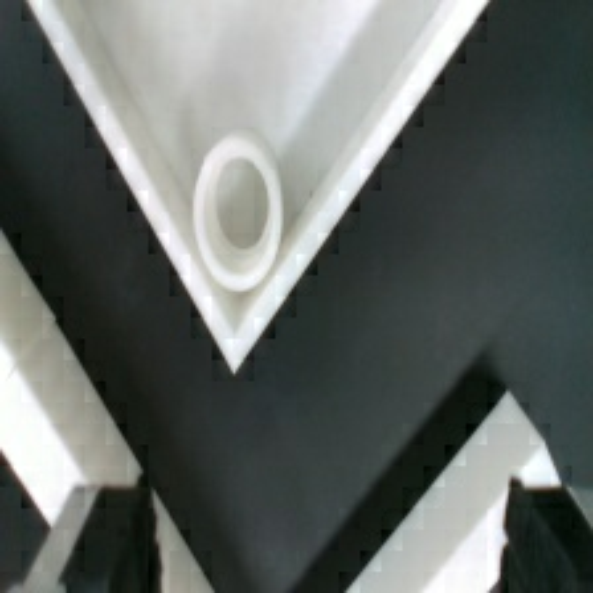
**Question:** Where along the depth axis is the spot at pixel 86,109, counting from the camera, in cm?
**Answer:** 17.2

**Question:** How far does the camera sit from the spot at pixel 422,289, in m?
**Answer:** 0.192

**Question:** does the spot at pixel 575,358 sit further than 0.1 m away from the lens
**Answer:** Yes.

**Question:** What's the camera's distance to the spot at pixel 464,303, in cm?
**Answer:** 19.4

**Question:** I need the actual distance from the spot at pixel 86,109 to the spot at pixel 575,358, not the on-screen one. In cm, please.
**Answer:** 23.2

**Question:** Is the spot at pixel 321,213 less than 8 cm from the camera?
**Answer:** No.

